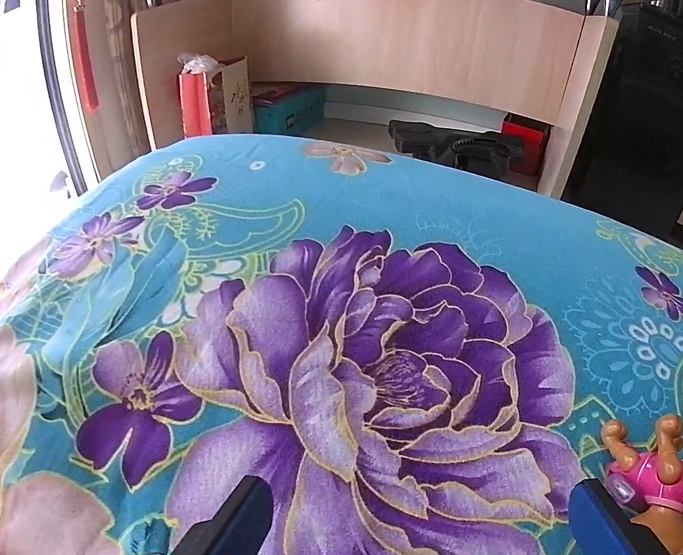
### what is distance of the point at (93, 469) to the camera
14.0 centimeters.

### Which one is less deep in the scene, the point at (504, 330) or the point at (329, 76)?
The point at (504, 330).

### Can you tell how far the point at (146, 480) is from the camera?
13.8 centimeters.

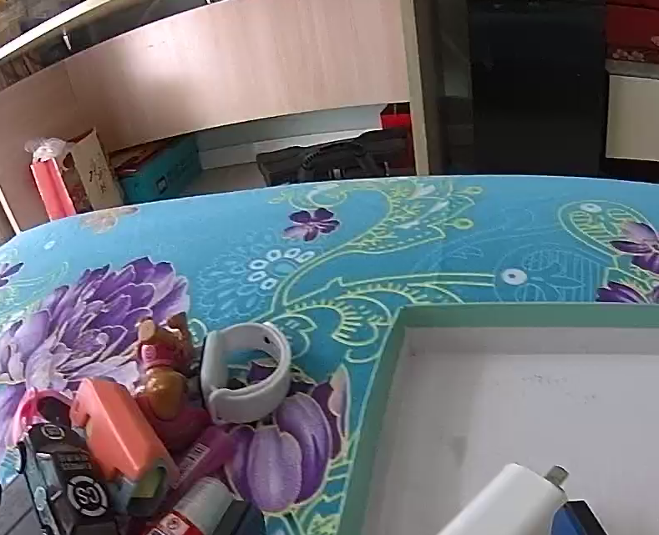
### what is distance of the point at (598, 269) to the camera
28.3 centimeters.

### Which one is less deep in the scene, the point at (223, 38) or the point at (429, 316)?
The point at (429, 316).

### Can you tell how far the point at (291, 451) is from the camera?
22.5 centimeters.

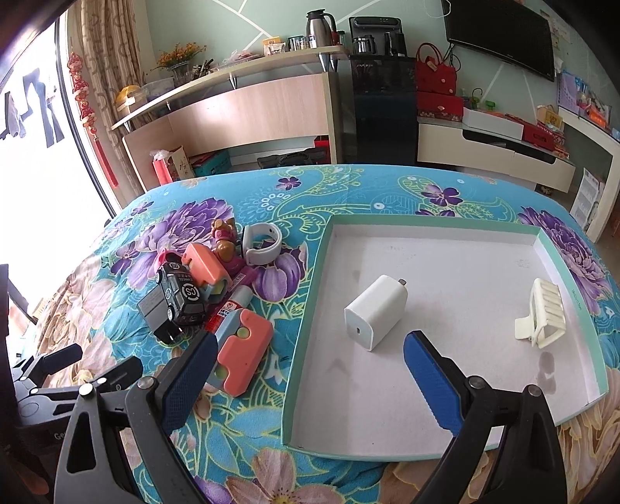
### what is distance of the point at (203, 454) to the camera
12.3 centimeters.

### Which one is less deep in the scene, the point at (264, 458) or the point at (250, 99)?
The point at (264, 458).

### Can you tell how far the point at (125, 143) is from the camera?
97.0 centimeters.

